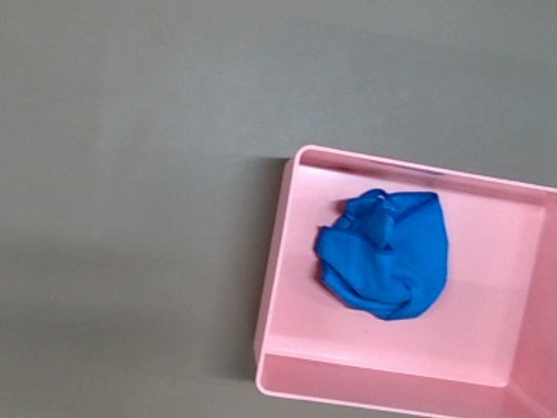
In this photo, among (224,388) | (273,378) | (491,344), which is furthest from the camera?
(491,344)

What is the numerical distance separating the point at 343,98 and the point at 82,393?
0.438 meters

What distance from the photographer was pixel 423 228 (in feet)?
2.163

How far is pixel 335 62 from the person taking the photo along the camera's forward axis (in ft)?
2.138

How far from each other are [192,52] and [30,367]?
0.391m

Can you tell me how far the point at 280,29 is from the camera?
0.639 m

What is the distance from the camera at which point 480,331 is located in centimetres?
70.1

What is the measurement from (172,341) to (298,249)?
6.85 inches

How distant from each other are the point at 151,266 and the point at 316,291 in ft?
0.612

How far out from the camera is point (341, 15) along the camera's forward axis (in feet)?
2.129

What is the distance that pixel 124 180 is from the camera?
622 mm

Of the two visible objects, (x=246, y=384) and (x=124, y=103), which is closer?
(x=124, y=103)

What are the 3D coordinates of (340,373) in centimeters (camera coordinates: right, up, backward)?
(6.7, -18.2, -65.3)

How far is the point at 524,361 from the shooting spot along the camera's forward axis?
69.3 centimetres

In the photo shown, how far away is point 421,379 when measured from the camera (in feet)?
2.243

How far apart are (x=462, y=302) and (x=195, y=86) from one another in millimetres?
389

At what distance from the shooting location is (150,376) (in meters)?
0.643

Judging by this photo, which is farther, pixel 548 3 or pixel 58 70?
pixel 548 3

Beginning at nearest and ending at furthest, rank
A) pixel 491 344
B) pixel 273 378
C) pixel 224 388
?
1. pixel 273 378
2. pixel 224 388
3. pixel 491 344

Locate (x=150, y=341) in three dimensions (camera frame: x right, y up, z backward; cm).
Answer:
(-14.4, -14.9, -64.0)

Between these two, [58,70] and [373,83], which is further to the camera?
[373,83]

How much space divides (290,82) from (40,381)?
1.420ft

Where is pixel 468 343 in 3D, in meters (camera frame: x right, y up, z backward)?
(0.217, -0.155, -0.700)
